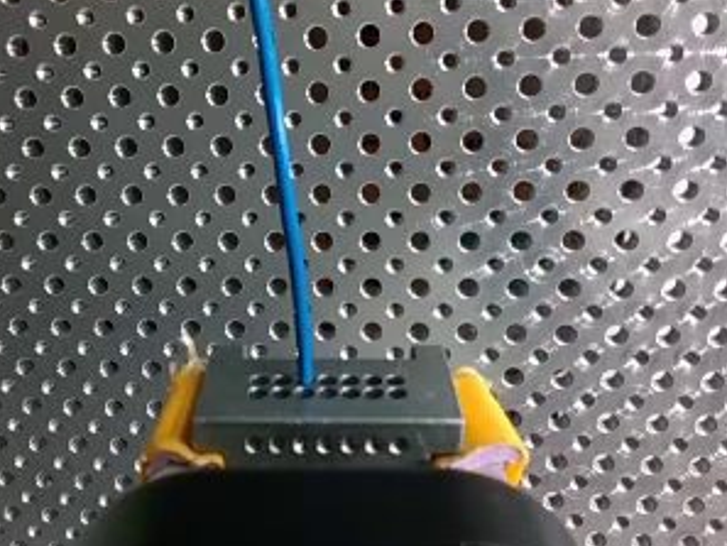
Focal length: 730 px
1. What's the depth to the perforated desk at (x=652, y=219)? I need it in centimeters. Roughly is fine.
Maybe 30 cm.
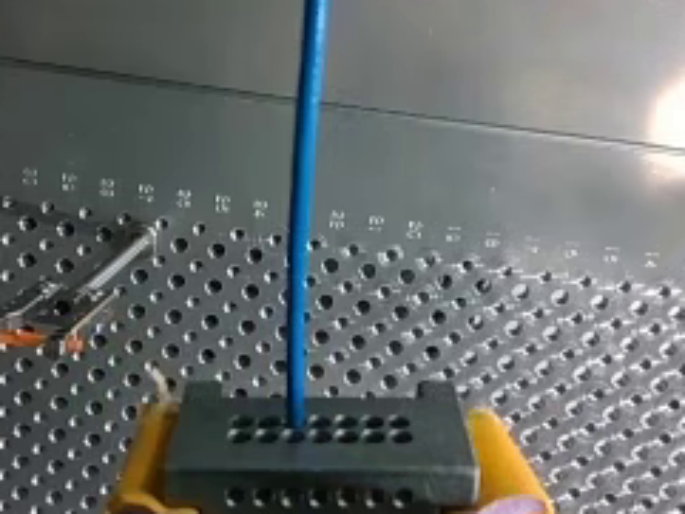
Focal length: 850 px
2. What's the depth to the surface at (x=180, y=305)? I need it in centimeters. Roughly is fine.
Maybe 45 cm.
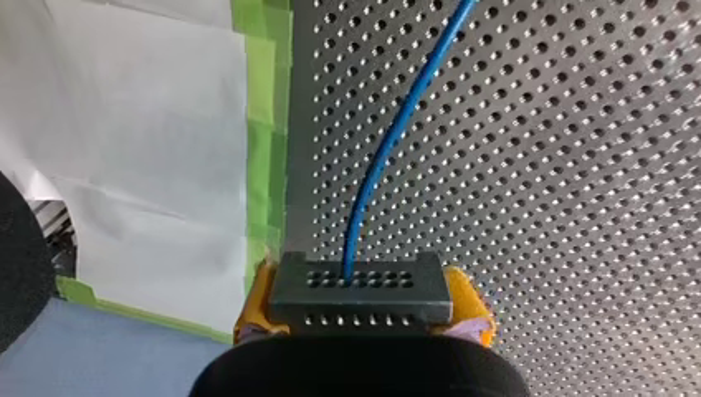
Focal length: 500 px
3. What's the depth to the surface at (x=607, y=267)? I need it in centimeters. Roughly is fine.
Maybe 47 cm.
